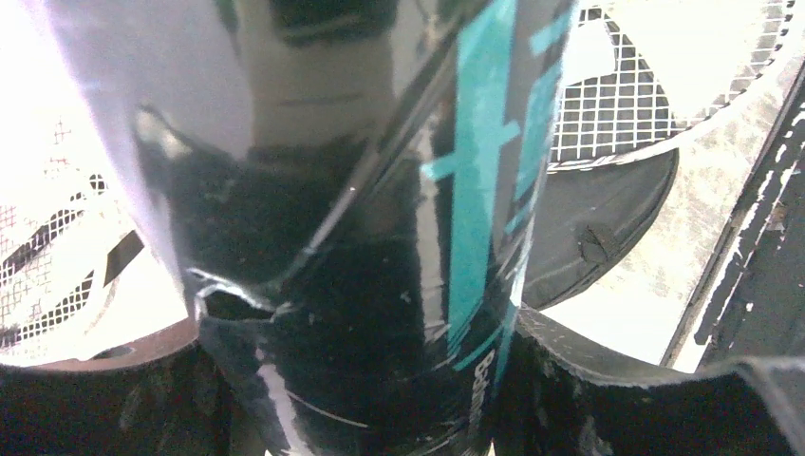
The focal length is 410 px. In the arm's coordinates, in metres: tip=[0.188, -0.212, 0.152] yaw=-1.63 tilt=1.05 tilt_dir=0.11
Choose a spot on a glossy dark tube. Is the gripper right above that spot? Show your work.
Glossy dark tube: at (326, 128)
Spot straight below the gripper: (384, 278)
Error right in the picture ≈ 0.030 m (measured parallel to the ground, though from here the point appears left of the landing spot)
Error up in the picture ≈ 0.013 m
Picture right, in the arm's axes = (cos(yaw), sin(yaw)) = (cos(-1.63), sin(-1.63)) = (-0.059, -0.998)
Picture up, in the arm's axes = (-sin(yaw), cos(yaw)) = (0.998, -0.059)
Move = error right × picture right + error up × picture up = 0.030 × (-0.059, -0.998) + 0.013 × (0.998, -0.059) = (0.011, -0.031) m
Target = tip + move = (0.188, -0.212) + (0.011, -0.031) = (0.199, -0.243) m
Distance to move = √(0.011² + (-0.031)²) = 0.033 m
Lined up (within 0.02 m)? 0.033 ≥ 0.02, so no
